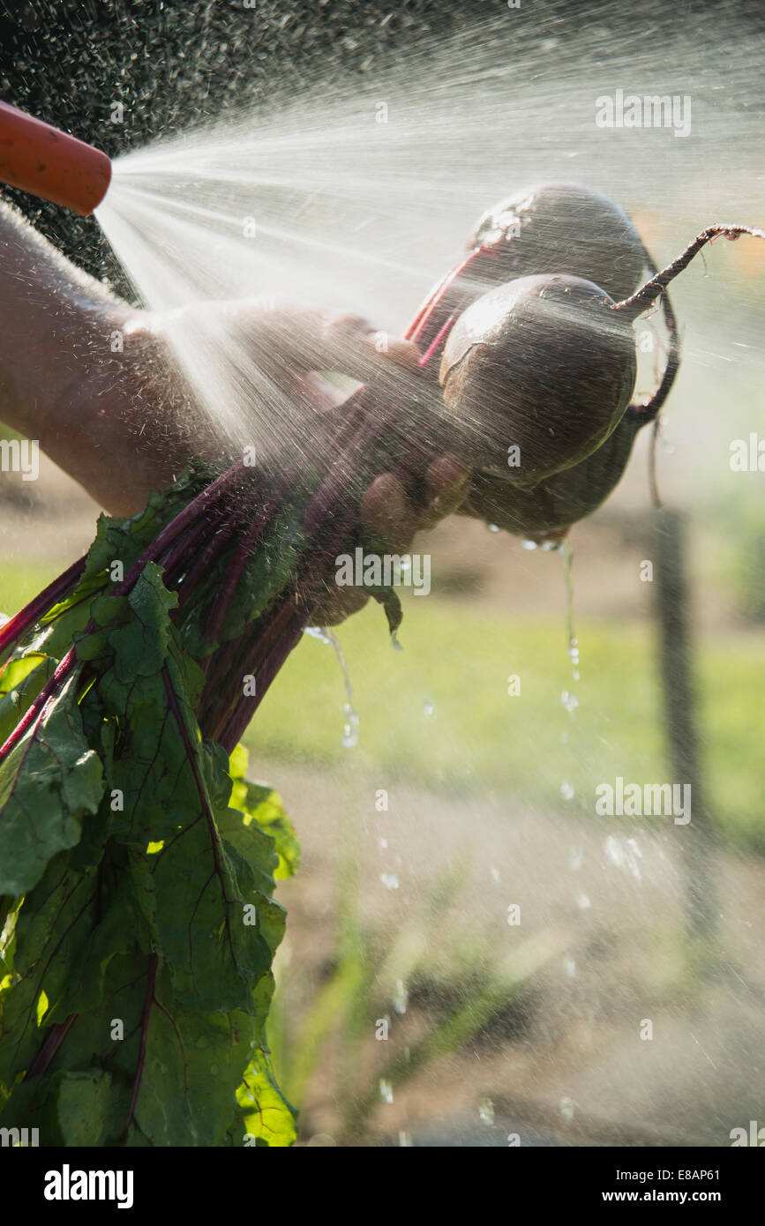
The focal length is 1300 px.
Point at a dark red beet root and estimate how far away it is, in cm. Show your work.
Position in the image: (537, 377)
Edges: (483, 467), (591, 283)
Size in pixels = √((591 − 483)² + (467 − 283)²) = 213 px
Physical size ≈ 7.5 cm
Depth = focal length × physical size / size in pixels = 1300 × 7.5 / 213 = 45.8 cm
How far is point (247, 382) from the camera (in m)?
0.50
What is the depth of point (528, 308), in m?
0.46
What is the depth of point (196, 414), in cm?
50.7
